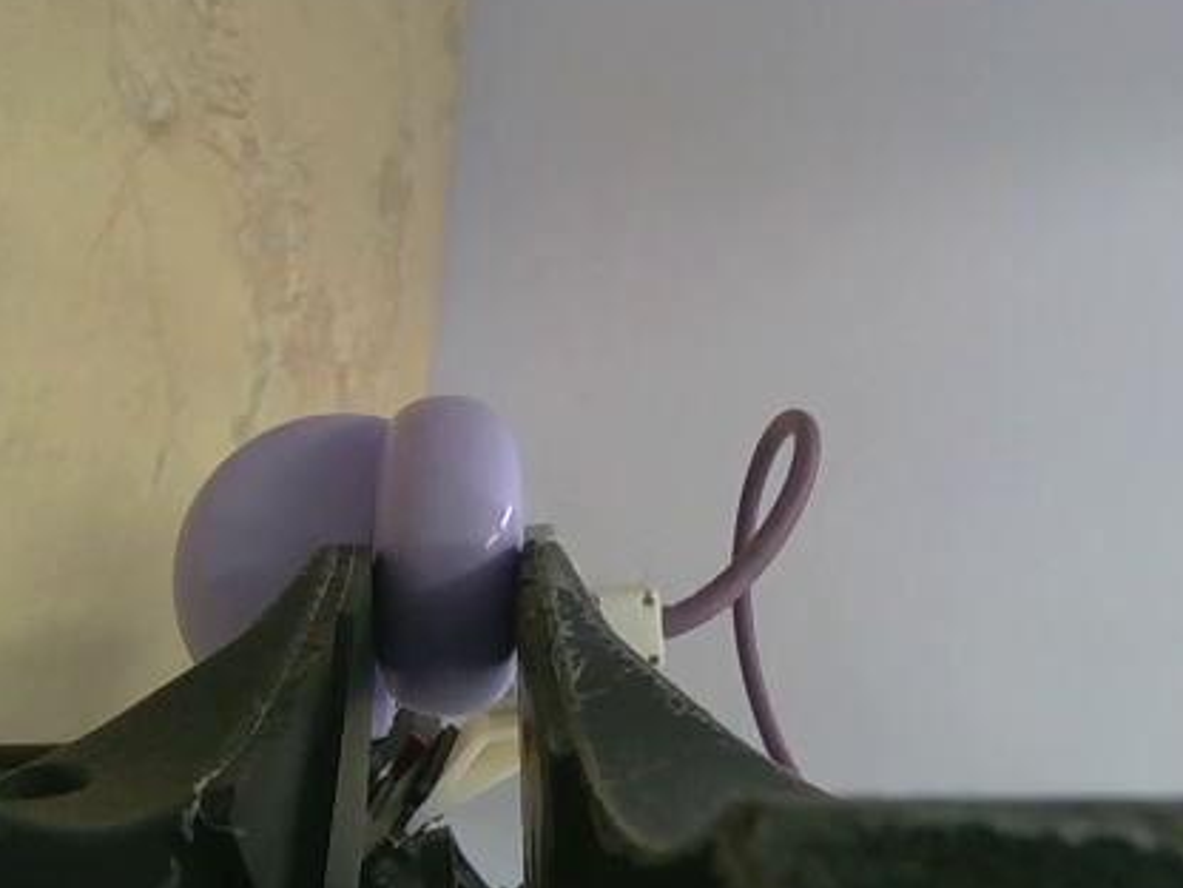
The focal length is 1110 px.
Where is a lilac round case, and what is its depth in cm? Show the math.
Pixel: (447, 496)
Opposite edges: (449, 397), (449, 715)
Apparent span = 715 - 397 = 318 px
Real span ≈ 4.3 cm
Distance = focal length · real span / apparent span = 1110 · 4.3 / 318 = 15.0 cm
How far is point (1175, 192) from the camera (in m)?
0.82
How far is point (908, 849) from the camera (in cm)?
3.2
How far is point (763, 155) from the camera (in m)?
0.85
